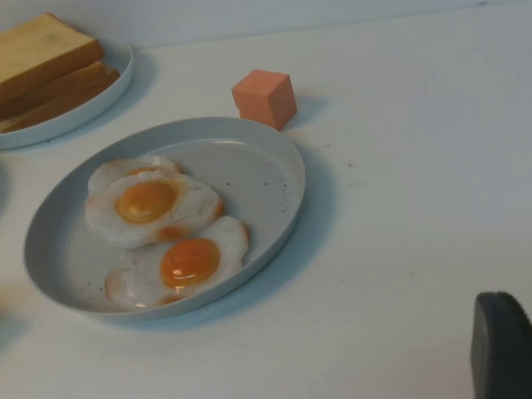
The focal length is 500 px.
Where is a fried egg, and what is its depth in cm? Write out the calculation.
Pixel: (151, 204)
Edges: (85, 219), (218, 195)
Apparent size = sqrt((218 - 85)^2 + (219 - 195)^2) = 135 px
True size: about 9.4 cm
Distance = focal length * true size / apparent size = 500 * 9.4 / 135 = 34.8 cm
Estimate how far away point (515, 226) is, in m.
0.339
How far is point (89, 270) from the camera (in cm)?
34.0
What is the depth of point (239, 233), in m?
0.346
